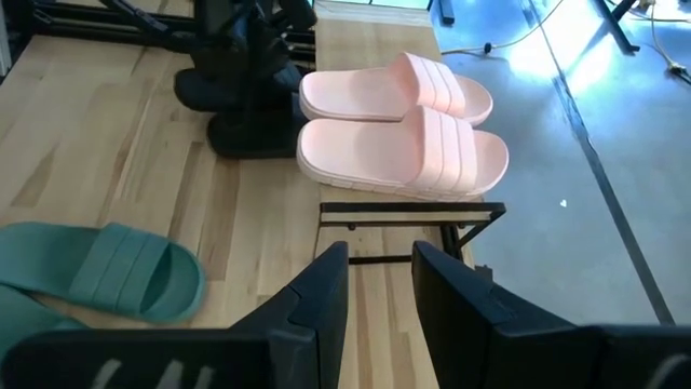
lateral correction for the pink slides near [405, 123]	right
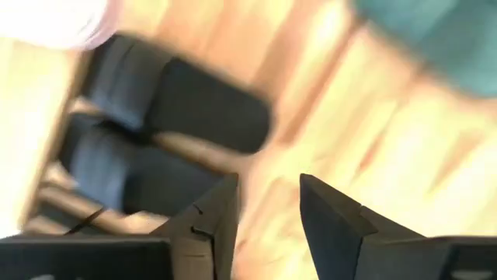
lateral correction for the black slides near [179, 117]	left
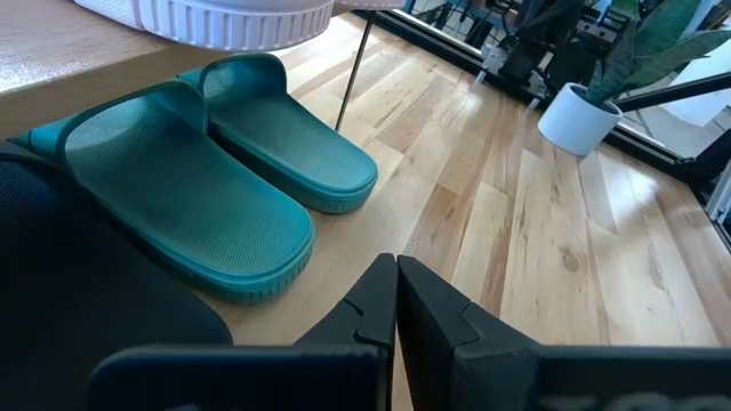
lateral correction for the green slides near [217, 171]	left
